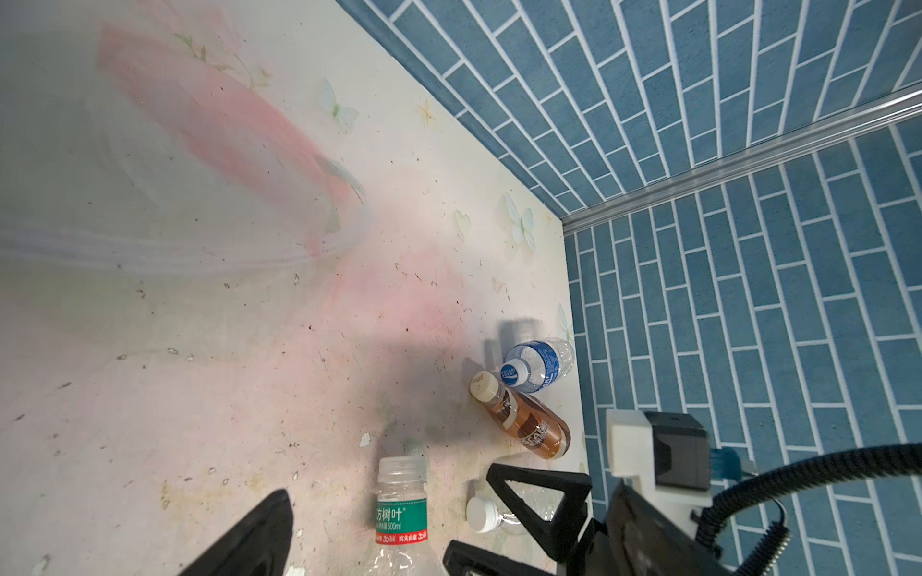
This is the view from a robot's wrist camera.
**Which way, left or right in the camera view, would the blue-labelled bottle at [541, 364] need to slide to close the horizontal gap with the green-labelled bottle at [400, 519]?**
left

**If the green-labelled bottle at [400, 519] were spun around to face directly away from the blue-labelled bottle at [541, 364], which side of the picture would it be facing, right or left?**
left

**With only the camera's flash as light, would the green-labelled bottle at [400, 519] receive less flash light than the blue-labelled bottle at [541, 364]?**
no

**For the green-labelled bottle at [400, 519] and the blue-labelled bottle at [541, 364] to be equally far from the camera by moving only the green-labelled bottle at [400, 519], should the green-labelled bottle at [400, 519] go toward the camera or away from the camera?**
away from the camera

